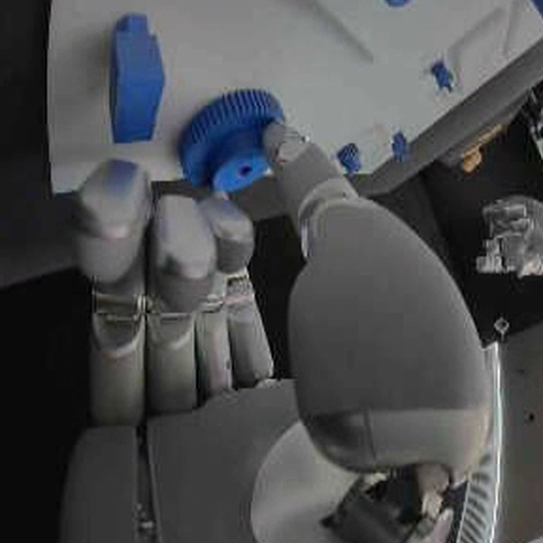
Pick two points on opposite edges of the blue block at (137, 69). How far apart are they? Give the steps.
Physical size ≈ 3.2 cm
Endpoints: (137, 14), (137, 142)
Size in the image = 142 - 14 = 128 px
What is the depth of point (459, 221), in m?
2.391
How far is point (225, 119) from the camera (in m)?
0.108
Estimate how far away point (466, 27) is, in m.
0.126
